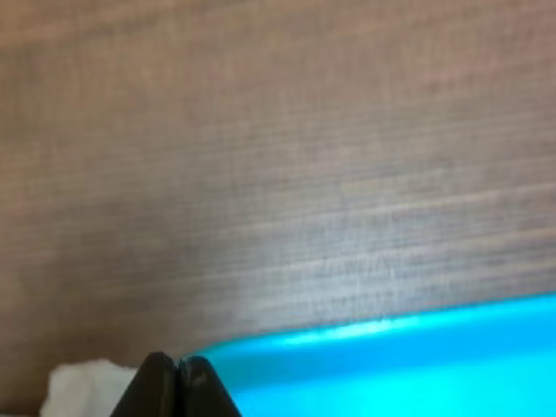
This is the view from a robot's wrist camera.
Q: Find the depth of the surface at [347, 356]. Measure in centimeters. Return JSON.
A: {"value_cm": 16.2}
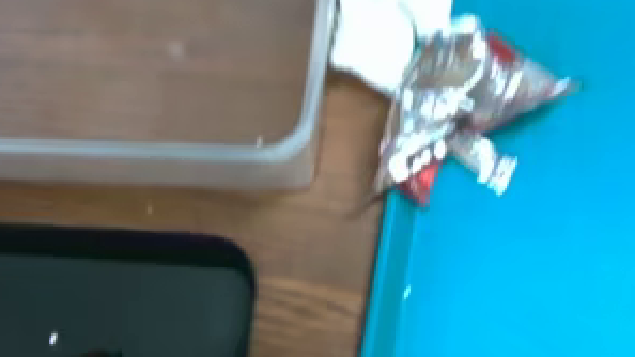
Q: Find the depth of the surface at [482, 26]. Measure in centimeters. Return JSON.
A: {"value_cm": 39.5}
